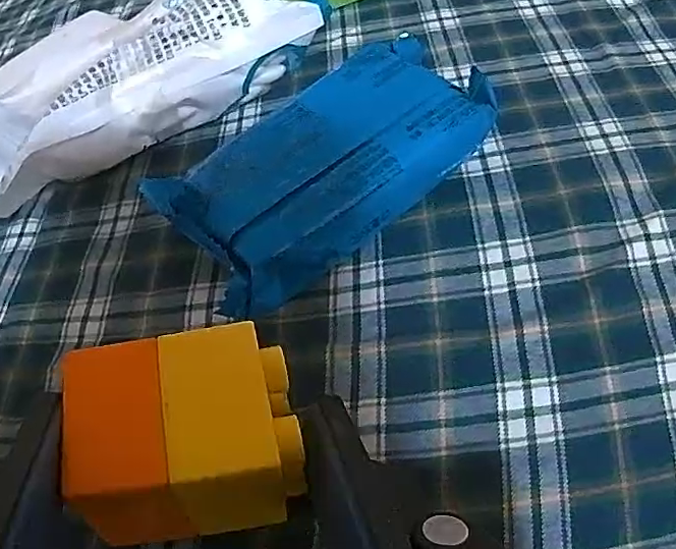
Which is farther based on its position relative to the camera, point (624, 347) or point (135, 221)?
point (135, 221)

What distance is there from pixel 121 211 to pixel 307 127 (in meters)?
0.071

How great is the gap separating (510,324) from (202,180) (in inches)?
3.42

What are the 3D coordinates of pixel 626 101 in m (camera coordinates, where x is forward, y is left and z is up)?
(0.178, -0.094, 0.051)

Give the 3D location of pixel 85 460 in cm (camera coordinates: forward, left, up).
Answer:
(9.9, 4.2, -3.3)

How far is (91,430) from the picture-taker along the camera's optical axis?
102mm

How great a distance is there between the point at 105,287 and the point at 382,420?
9.1 centimetres

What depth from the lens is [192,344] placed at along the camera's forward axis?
4.48 inches

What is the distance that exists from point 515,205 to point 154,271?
0.335ft

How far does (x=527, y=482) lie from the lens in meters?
0.119

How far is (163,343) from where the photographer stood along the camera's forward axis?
0.114m

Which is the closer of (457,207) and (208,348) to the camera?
(208,348)

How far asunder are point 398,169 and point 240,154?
0.141 ft

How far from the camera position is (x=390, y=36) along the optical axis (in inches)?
8.79

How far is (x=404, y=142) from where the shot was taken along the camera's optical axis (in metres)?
0.155

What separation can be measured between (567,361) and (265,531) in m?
0.075

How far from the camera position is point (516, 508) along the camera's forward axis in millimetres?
117

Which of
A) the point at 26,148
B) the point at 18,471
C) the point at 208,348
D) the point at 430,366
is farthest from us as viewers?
the point at 26,148

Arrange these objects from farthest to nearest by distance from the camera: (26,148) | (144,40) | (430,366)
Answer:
(144,40), (26,148), (430,366)

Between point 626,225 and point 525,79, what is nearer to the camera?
point 626,225

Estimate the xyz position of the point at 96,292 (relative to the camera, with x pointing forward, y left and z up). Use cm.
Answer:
(17.3, 7.0, -0.6)

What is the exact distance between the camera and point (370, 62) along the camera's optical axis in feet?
0.577

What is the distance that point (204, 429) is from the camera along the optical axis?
0.104 m
